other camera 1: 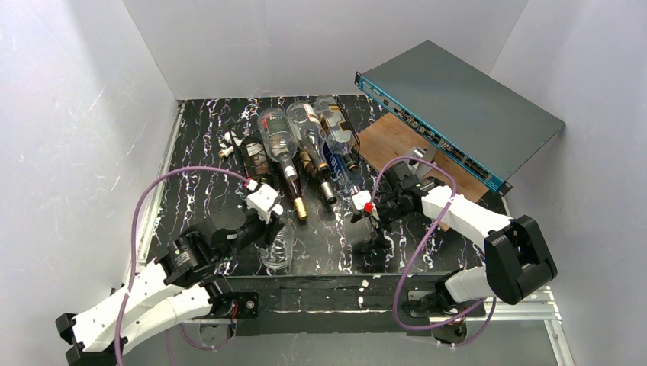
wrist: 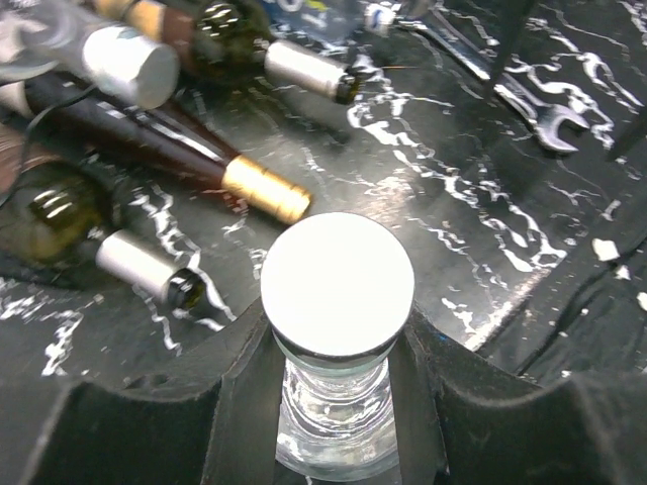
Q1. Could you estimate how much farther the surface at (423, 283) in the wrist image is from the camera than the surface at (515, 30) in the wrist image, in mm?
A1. 92

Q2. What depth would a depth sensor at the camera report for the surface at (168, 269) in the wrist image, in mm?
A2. 294

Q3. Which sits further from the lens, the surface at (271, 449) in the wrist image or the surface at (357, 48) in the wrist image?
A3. surface at (357, 48) in the wrist image

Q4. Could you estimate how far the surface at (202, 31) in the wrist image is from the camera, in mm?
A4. 325

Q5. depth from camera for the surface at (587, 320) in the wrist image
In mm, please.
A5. 336

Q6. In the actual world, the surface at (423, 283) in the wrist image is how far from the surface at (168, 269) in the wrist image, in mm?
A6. 190

